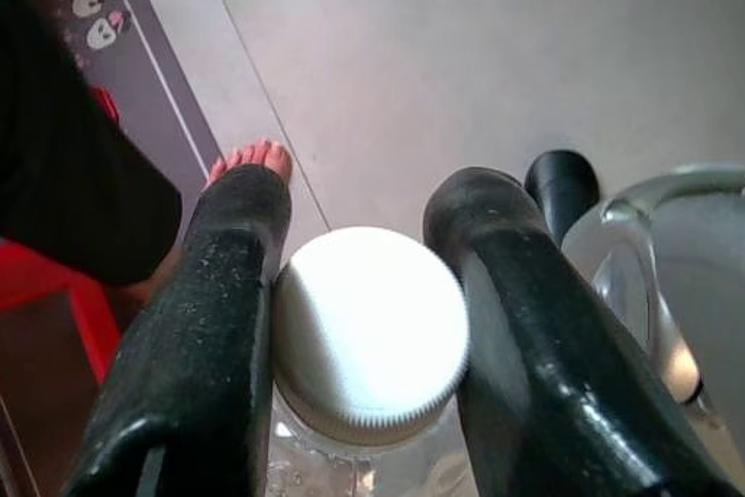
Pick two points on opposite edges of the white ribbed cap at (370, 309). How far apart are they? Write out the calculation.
True size ≈ 2.8 cm
Edges: (370, 228), (370, 444)
Size in the image = 444 − 228 = 216 px
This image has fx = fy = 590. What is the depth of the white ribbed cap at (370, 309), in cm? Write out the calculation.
Depth = focal length × true size ÷ size in the image = 590 × 2.8 ÷ 216 = 7.6 cm
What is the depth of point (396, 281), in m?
0.08
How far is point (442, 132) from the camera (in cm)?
62.8
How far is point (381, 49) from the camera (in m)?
0.65
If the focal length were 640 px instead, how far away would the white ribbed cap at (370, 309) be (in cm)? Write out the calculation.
Depth = focal length × true size ÷ size in the image = 640 × 2.8 ÷ 216 = 8.3 cm
